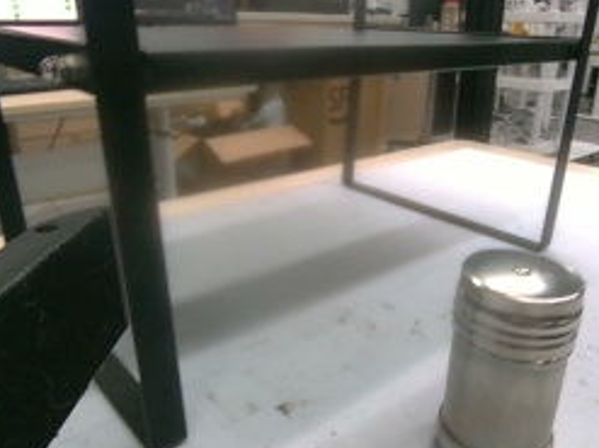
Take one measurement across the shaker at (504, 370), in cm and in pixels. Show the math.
True span: about 3.7 cm
Edges: (450, 358), (561, 383)
Apparent span = sqrt((561 - 450)^2 + (383 - 358)^2) = 114 px
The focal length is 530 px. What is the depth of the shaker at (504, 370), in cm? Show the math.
Distance from the camera = focal length * true span / apparent span = 530 * 3.7 / 114 = 17.2 cm
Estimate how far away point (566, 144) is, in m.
0.369
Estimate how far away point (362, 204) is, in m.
0.478
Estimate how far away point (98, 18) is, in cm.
14.4
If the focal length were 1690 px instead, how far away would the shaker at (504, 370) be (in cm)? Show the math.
Distance from the camera = focal length * true span / apparent span = 1690 * 3.7 / 114 = 54.9 cm
